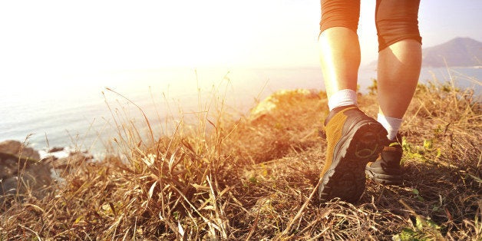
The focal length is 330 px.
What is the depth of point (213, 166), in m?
1.052
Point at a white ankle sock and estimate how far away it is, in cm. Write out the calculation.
Pixel: (341, 99)
Edges: (328, 103), (355, 94)
Apparent size = sqrt((355 - 328)**2 + (103 - 94)**2) = 28 px
True size ~ 8.2 cm
Distance = focal length * true size / apparent size = 330 * 8.2 / 28 = 96.6 cm
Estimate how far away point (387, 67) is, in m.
0.992
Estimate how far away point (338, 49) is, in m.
0.960
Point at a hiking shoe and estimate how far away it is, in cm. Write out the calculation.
Pixel: (348, 153)
Edges: (338, 196), (359, 110)
Apparent size = sqrt((359 - 338)**2 + (196 - 110)**2) = 89 px
True size ~ 22.9 cm
Distance = focal length * true size / apparent size = 330 * 22.9 / 89 = 84.9 cm
